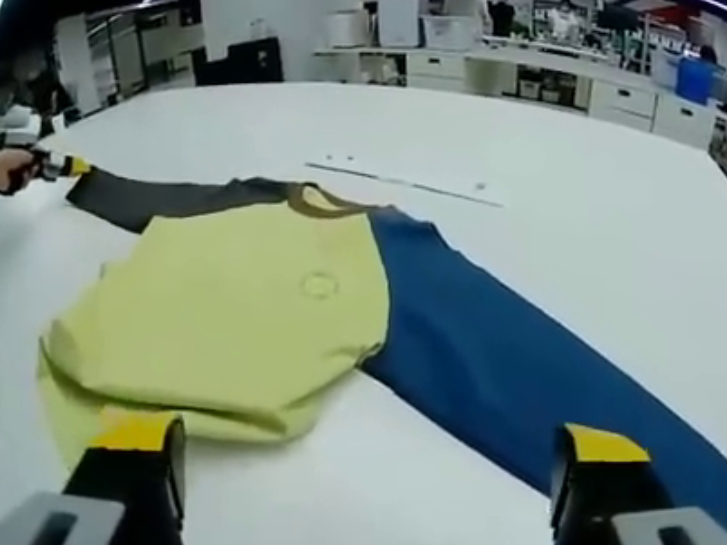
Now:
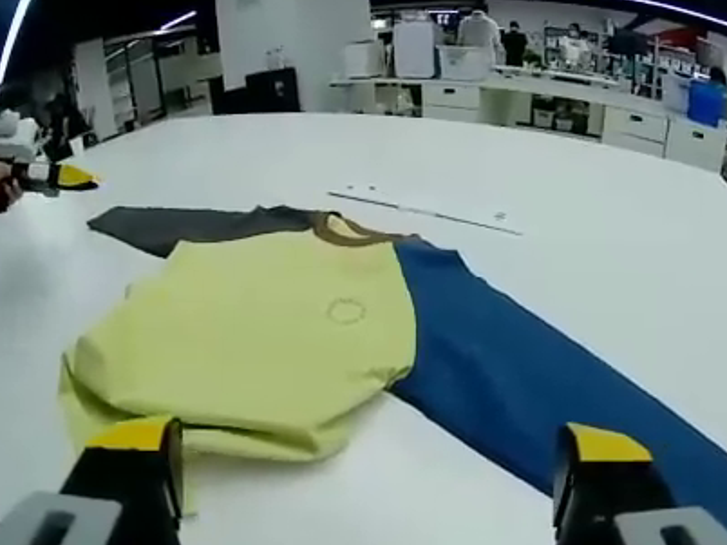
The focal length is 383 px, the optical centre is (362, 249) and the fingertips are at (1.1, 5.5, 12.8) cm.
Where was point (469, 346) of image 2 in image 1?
[443, 322]
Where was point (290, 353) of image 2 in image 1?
[261, 330]
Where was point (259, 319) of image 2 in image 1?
[231, 295]
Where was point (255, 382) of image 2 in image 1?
[225, 361]
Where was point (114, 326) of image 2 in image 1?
[89, 307]
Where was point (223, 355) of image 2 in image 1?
[194, 334]
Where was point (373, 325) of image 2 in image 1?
[346, 300]
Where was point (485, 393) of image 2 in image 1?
[458, 372]
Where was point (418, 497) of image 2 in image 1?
[388, 478]
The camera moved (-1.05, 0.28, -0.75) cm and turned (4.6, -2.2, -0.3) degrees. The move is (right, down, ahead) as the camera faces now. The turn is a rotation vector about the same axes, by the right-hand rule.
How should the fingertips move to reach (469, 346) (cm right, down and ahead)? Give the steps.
Match in image 1: (443, 322)
Lens distortion: too large to triangulate
Depth ≈ 26.7 cm
Right of the camera ≈ 7.8 cm
Down from the camera ≈ 7.2 cm
Offset = (right, down, depth) − fingertips = (7.8, 7.2, 26.7) − (1.1, 5.5, 12.8) = (6.7, 1.7, 13.9) cm
Between the fingers? no
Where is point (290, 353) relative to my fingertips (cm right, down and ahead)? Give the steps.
Match in image 1: (261, 330)
Lens distortion: too large to triangulate
Depth ≈ 26.7 cm
Right of the camera ≈ -5.2 cm
Down from the camera ≈ 7.6 cm
Offset = (right, down, depth) − fingertips = (-5.2, 7.6, 26.7) − (1.1, 5.5, 12.8) = (-6.3, 2.1, 13.9) cm
Between the fingers? no
